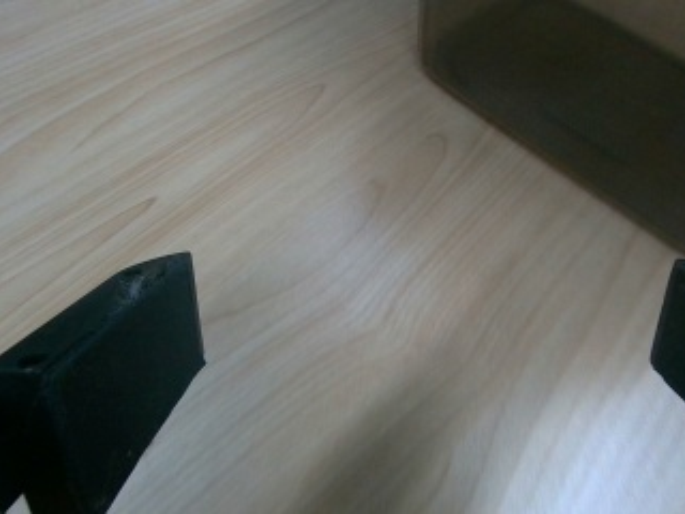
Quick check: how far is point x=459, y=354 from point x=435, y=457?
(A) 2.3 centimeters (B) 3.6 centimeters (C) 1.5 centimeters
B
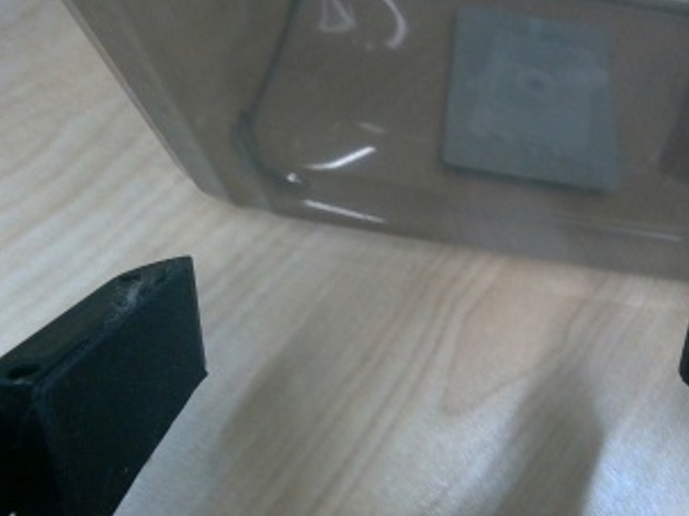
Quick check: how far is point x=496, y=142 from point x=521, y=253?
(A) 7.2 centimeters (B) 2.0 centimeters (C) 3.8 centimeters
C
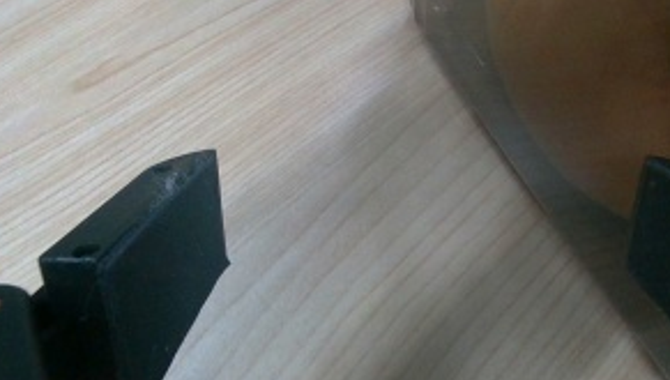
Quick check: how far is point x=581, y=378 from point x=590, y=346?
1.0 centimeters
